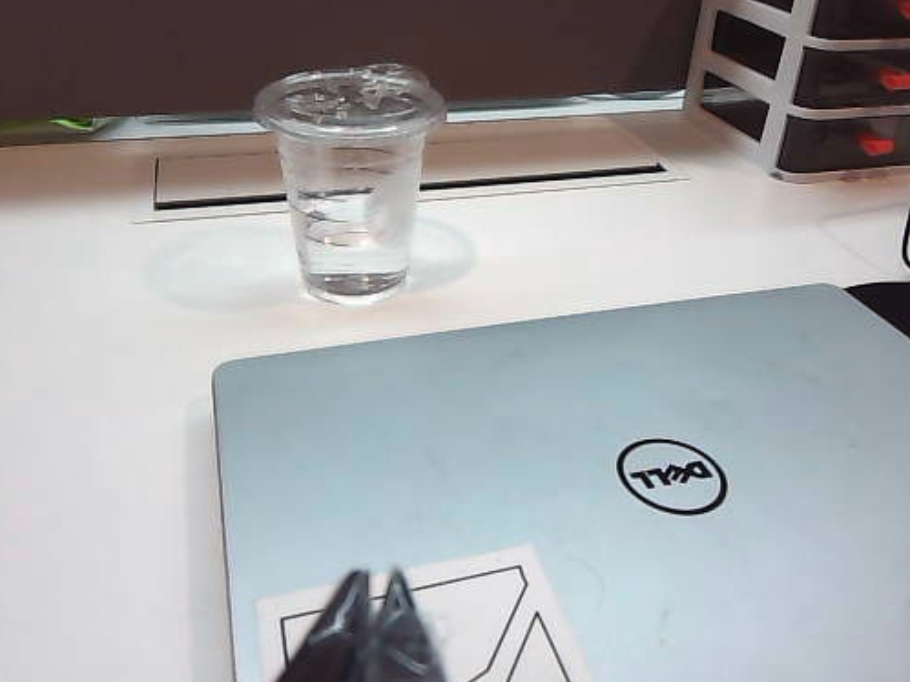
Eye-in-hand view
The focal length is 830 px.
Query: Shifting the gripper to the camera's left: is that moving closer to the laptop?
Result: no
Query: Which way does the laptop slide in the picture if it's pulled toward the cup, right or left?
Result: left
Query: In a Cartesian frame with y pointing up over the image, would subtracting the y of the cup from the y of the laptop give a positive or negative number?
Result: negative
